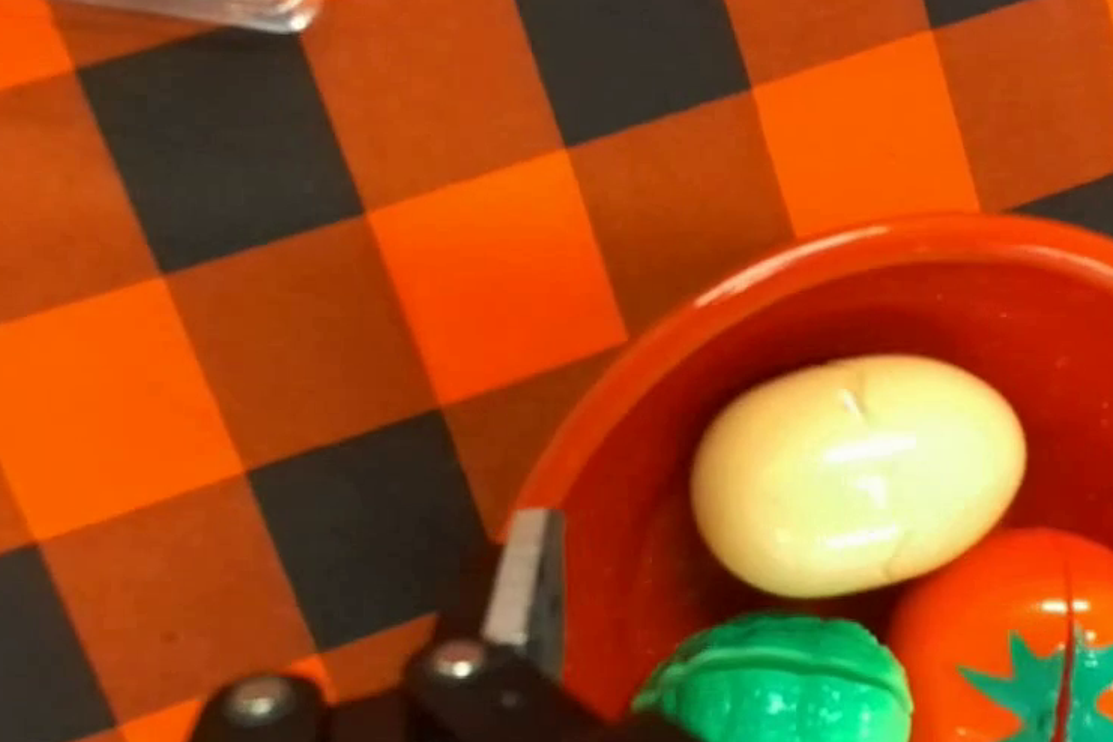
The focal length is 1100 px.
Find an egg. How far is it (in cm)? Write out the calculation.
Position in the image: (862, 457)
Endpoints: (694, 516), (1022, 430)
Size in pixels = √((1022 - 694)² + (516 - 430)²) = 339 px
Physical size ≈ 6.4 cm
Distance = focal length · physical size / size in pixels = 1100 · 6.4 / 339 = 20.8 cm
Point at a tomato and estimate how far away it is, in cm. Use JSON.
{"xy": [1055, 697], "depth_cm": 21.3}
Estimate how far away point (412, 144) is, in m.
0.22
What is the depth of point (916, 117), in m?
0.23
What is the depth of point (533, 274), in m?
0.23
